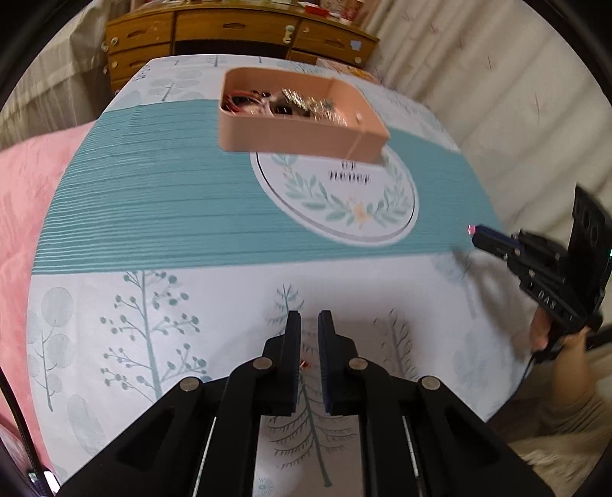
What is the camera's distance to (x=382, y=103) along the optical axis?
0.368 metres

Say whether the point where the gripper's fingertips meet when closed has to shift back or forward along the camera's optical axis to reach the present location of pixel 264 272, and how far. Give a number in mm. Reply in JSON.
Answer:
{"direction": "forward", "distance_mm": 40}

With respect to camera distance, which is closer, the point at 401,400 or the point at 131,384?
the point at 401,400

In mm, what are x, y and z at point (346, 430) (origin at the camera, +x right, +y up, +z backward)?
(31, -126, -139)

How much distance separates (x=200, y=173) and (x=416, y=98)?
81.0 centimetres

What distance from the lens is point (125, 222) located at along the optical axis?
0.150m

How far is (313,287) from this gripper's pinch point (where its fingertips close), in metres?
0.048

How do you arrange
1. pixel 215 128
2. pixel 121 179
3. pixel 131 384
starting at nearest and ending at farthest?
pixel 131 384 < pixel 121 179 < pixel 215 128

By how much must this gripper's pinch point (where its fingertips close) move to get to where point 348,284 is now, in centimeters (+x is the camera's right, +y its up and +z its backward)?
(3.6, 1.5, -5.6)

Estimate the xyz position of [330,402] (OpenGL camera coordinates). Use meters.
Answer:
(0.008, -0.045, -0.064)

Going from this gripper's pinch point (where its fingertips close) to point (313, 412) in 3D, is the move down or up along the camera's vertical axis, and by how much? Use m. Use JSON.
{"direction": "down", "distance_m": 0.072}

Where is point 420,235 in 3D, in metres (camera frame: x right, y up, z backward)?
(0.129, 0.026, -0.238)

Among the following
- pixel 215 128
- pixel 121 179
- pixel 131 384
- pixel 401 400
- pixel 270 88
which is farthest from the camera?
pixel 270 88

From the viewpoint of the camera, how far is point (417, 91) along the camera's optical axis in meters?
0.598

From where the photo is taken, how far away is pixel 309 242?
0.191 meters

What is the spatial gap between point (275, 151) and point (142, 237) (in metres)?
0.150

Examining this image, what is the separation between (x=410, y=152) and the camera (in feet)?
1.015

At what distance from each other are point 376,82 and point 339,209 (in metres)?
0.823

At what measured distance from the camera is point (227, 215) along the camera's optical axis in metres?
0.179

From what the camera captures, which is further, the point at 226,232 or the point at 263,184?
the point at 263,184

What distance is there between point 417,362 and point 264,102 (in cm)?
29.5

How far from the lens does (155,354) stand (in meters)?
0.124

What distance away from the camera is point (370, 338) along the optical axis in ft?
0.569

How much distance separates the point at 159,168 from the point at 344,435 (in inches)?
10.74

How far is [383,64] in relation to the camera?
706 millimetres

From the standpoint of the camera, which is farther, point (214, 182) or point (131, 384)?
point (214, 182)

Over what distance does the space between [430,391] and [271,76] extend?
33.8 cm
